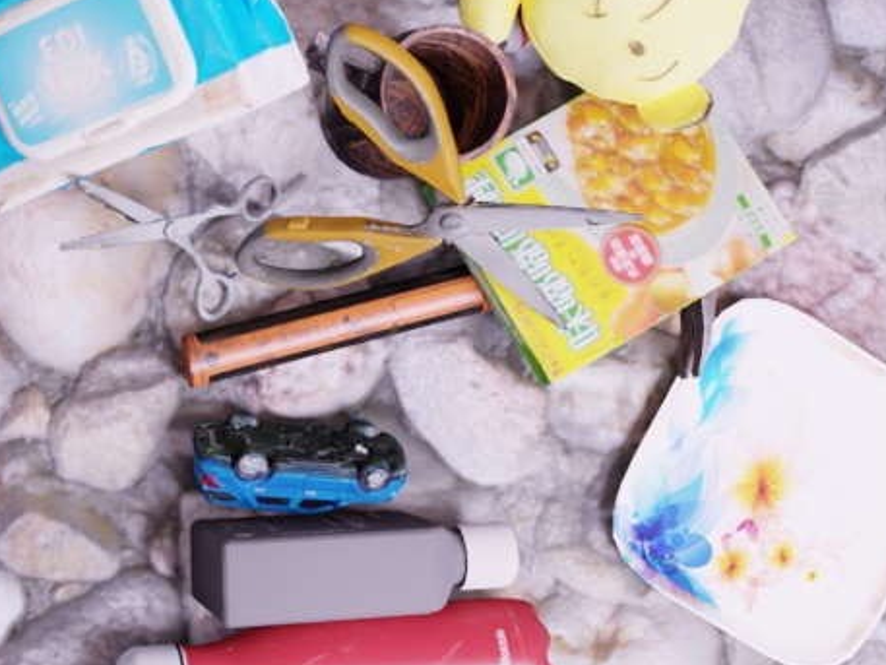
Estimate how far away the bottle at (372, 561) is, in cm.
97.7
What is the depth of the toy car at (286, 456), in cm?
98.7
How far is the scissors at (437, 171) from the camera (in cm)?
92.0
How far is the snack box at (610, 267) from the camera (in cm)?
99.7
